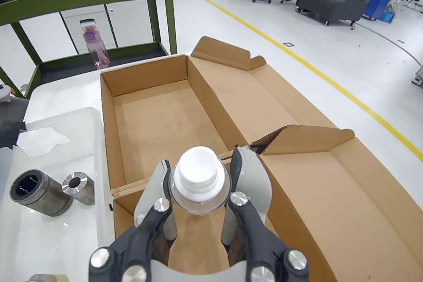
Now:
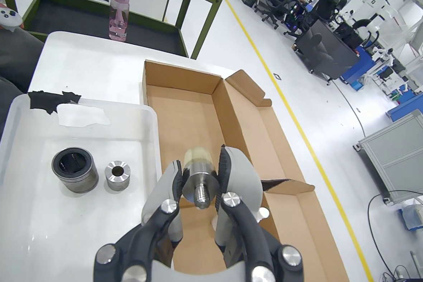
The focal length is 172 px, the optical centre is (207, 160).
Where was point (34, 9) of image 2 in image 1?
[35, 81]
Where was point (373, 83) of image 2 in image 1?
[405, 9]
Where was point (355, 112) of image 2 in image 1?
[399, 45]
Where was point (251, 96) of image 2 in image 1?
[233, 61]
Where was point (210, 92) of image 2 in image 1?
[184, 76]
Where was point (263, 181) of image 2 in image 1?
[255, 144]
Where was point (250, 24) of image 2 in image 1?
[242, 11]
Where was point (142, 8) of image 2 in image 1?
hidden
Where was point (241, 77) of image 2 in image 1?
[207, 44]
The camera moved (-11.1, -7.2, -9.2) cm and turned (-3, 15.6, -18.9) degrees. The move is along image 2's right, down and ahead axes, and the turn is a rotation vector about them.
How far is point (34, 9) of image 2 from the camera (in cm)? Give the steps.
In image 1: (35, 81)
Lens distortion: too large to triangulate
Depth ≈ 60.2 cm
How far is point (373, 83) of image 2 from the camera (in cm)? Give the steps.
In image 1: (405, 9)
Lens distortion: too large to triangulate
Depth ≈ 562.6 cm
